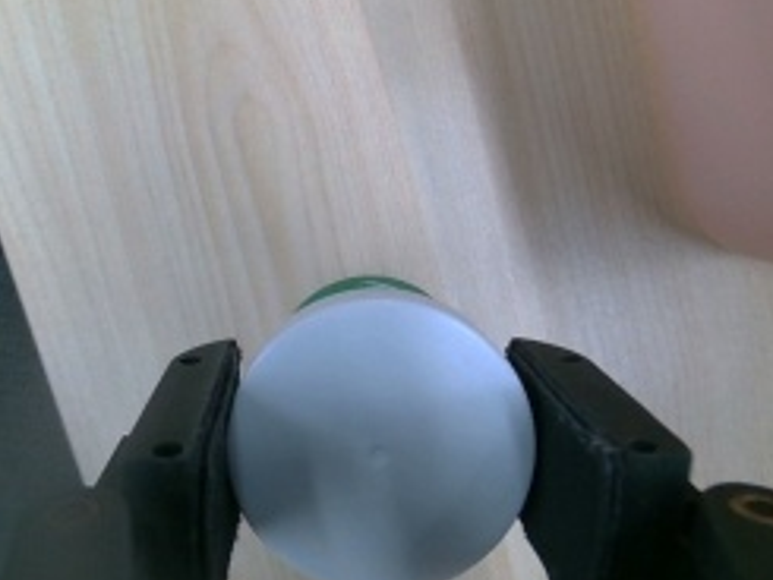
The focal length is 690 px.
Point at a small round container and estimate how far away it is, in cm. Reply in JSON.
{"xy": [380, 423], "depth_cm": 8.3}
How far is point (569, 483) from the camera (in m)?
0.08
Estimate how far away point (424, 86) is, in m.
0.16
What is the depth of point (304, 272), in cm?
17.5
